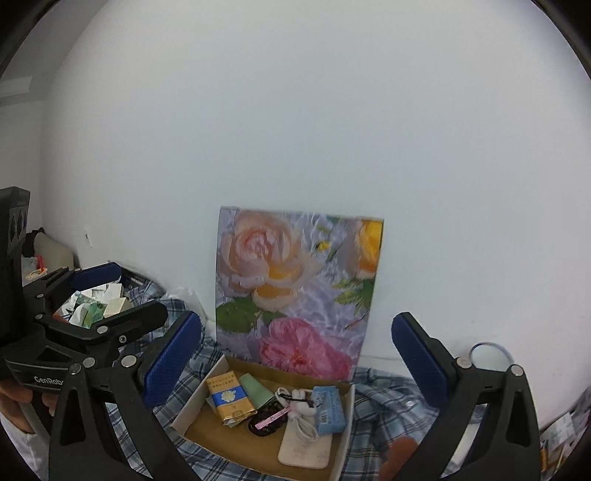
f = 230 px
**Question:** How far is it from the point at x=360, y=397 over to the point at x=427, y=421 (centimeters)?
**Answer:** 12.7 centimeters.

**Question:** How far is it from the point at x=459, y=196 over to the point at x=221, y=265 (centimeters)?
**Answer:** 45.0 centimeters.

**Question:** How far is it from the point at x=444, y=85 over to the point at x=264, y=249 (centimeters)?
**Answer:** 43.3 centimeters.

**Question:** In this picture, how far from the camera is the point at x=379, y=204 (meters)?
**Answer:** 0.341 meters.

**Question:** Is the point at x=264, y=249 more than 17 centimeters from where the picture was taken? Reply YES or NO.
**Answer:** YES.

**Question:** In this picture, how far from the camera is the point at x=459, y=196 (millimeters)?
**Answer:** 293 millimeters.

